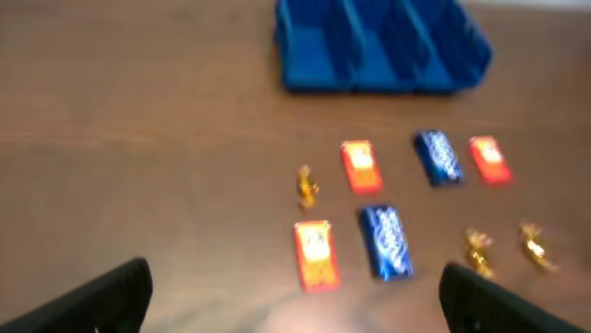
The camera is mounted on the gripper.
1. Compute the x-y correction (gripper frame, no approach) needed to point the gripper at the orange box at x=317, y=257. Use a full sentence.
In the gripper's own frame, pointing the fingers straight at the orange box at x=317, y=257 calls for a shift of 1 in to the right and 6 in down.
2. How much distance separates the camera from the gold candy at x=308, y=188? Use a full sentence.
The range from the camera to the gold candy at x=308, y=188 is 14 in.
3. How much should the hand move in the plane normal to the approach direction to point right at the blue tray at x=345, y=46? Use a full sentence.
Along its own axes, the gripper should go toward the blue tray at x=345, y=46 by 2 in to the right and 1 in up.
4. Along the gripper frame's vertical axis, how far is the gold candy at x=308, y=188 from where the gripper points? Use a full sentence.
The up/down move of the end effector in its own frame that lines it up with the gold candy at x=308, y=188 is 4 in down.
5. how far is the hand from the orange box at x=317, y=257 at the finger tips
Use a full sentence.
The separation between the fingertips and the orange box at x=317, y=257 measures 9 in.
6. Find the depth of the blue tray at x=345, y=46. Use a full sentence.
From the lens, the blue tray at x=345, y=46 is about 16 in away.
